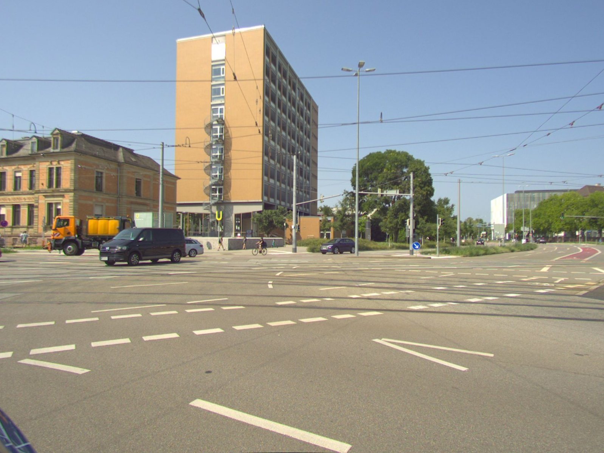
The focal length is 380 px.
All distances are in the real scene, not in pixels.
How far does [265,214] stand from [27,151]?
1359 inches

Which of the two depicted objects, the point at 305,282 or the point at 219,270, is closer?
the point at 305,282

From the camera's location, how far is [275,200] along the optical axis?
2884 inches

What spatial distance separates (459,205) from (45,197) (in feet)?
151

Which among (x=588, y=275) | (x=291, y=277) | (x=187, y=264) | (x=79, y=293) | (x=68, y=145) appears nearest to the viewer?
(x=79, y=293)

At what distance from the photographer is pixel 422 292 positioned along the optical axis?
1089cm

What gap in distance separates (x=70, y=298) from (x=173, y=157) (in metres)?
66.2

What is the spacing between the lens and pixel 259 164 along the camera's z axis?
66410mm

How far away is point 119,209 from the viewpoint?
48980 mm

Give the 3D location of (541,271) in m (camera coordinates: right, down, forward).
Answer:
(11.35, 2.08, 18.26)

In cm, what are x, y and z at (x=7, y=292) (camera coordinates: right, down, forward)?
(-800, 174, 999)

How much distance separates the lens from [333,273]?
638 inches

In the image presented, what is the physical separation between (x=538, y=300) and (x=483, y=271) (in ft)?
28.5

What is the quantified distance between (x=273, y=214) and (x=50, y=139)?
1329 inches

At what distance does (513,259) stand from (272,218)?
1634 inches

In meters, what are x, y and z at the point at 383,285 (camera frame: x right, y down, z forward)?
(2.63, 1.85, 12.28)

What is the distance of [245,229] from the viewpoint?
7149 cm

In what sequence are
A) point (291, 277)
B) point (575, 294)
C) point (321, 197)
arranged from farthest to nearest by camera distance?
point (321, 197)
point (291, 277)
point (575, 294)

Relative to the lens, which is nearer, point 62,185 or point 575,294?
point 575,294

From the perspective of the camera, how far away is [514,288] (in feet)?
39.3

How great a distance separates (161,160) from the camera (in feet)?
117

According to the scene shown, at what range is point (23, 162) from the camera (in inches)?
1803

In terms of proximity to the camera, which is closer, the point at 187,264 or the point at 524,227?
the point at 187,264
